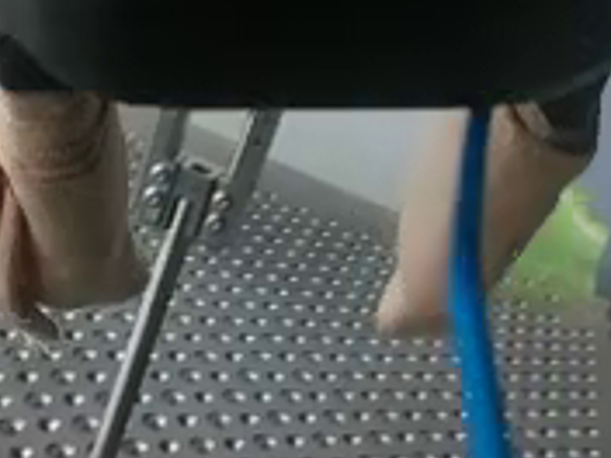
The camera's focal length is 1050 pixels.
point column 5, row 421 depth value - 37.2 centimetres
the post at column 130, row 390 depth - 31.9 centimetres
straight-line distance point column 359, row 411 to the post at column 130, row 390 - 16.4 centimetres
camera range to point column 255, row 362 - 46.7 centimetres
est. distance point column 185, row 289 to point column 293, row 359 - 6.6 centimetres
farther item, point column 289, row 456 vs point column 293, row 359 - Point column 293, row 359
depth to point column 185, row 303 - 49.5 centimetres
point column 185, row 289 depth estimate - 50.9 centimetres
